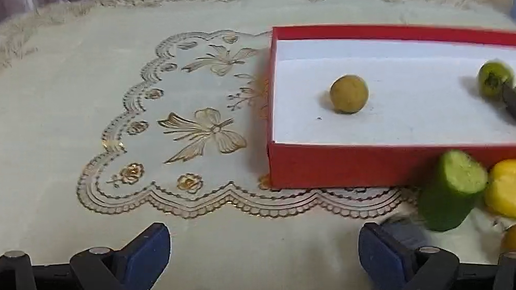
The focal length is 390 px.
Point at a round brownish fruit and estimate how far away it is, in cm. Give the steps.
Pixel: (349, 94)
Edges: (328, 94), (368, 94)
Span in the image = 368 - 328 = 40 px
Physical span ~ 3.0 cm
Distance from the camera = focal length * physical span / span in the image = 390 * 3.0 / 40 = 29.2 cm
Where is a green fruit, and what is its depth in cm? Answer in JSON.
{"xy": [493, 78], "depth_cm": 28.7}
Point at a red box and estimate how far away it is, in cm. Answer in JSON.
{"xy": [424, 161], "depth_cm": 21.2}
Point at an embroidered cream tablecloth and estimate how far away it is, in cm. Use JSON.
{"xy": [60, 113], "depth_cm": 32.3}
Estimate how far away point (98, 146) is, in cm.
28.1
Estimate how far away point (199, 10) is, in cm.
50.8
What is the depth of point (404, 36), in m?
0.362
